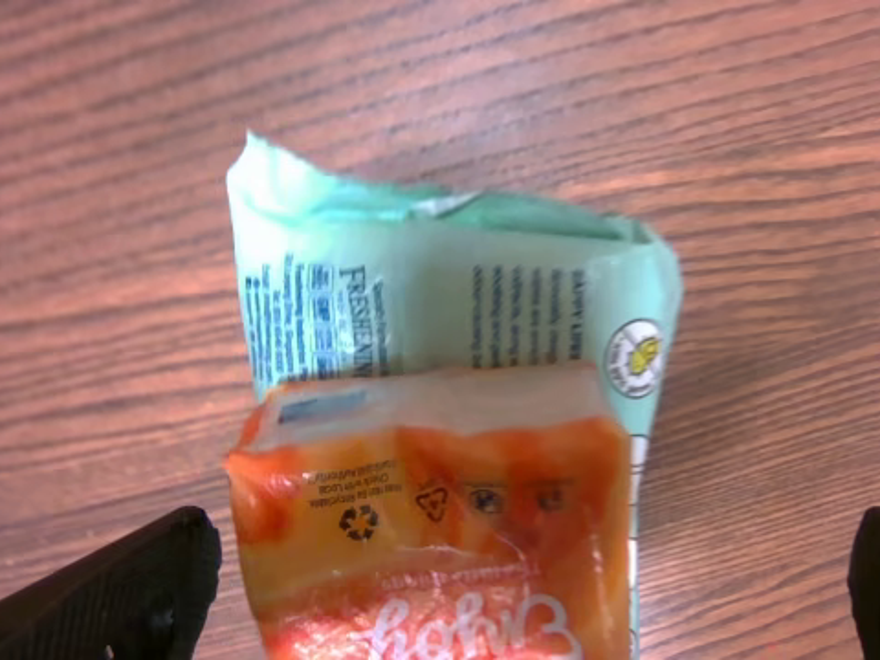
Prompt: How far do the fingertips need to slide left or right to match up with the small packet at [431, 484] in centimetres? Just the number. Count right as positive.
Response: -1.1

